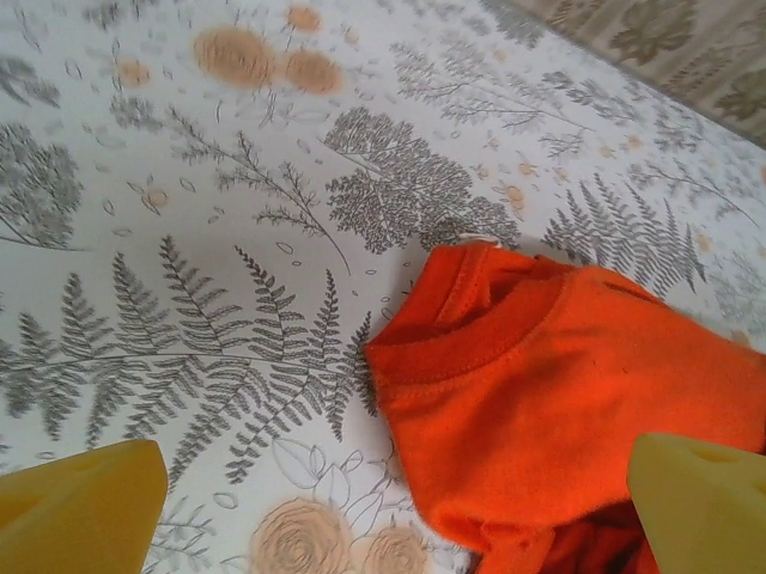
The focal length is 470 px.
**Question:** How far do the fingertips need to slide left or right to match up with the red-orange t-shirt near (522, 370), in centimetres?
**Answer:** That's 5.7 cm right.

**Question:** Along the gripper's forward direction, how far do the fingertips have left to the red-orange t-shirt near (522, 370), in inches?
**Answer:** I'd say 3.8 in.

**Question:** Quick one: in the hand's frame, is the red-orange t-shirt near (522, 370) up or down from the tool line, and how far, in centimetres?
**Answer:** It's 4.8 cm down in the gripper's frame.

